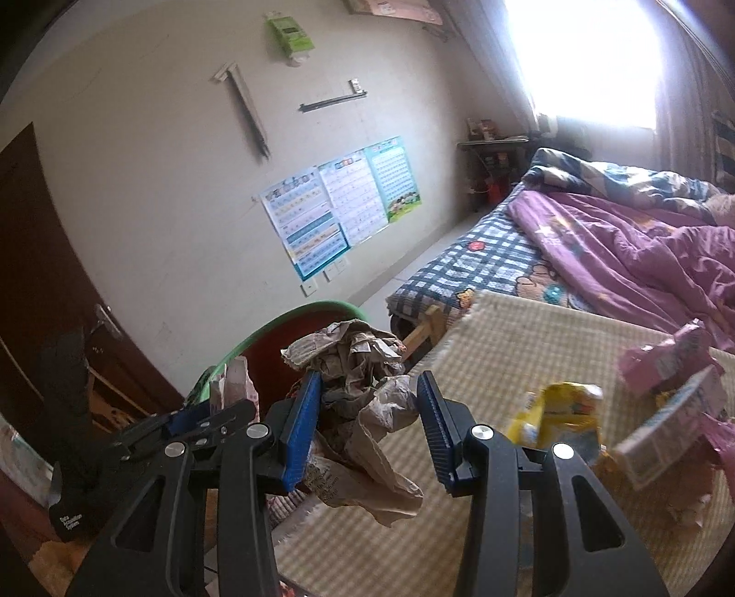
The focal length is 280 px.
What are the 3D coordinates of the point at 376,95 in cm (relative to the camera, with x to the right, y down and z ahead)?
(6.1, -151.7, 157.7)

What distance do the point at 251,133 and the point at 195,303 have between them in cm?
93.1

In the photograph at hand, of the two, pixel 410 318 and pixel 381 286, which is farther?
pixel 381 286

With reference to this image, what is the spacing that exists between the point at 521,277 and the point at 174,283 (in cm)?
151.6

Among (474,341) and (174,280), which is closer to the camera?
(474,341)

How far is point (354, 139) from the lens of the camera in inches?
62.36

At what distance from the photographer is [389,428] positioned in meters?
0.11

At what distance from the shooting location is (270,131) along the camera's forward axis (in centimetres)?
124.0

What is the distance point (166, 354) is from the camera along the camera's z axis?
1.19m

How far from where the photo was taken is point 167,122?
2.854ft

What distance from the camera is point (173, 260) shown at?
1117 mm

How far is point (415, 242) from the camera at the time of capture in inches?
85.97

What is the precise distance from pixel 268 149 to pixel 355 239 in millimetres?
809

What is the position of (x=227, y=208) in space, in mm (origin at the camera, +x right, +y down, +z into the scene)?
(-708, -511, 1231)

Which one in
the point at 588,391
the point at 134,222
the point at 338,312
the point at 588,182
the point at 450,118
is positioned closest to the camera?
the point at 588,391

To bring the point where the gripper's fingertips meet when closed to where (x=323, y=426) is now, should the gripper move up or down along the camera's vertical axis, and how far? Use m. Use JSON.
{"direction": "down", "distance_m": 0.019}

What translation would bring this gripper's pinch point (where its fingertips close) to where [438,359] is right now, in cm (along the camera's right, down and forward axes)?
(8.1, 2.2, 18.9)

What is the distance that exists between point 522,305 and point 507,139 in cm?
251.9

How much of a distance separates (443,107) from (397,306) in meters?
2.15

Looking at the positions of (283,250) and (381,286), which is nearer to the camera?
(283,250)

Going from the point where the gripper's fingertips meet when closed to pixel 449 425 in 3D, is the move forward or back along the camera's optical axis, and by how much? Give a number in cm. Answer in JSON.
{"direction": "back", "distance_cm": 4.7}

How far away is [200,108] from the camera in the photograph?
947 millimetres

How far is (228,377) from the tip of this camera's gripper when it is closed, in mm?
117

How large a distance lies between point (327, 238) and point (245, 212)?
1.762 feet

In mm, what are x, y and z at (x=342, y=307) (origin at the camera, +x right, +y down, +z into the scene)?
(-33, -2, 358)

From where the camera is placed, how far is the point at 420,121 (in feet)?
6.22

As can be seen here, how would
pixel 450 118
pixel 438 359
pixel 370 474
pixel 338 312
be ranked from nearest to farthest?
1. pixel 370 474
2. pixel 438 359
3. pixel 338 312
4. pixel 450 118
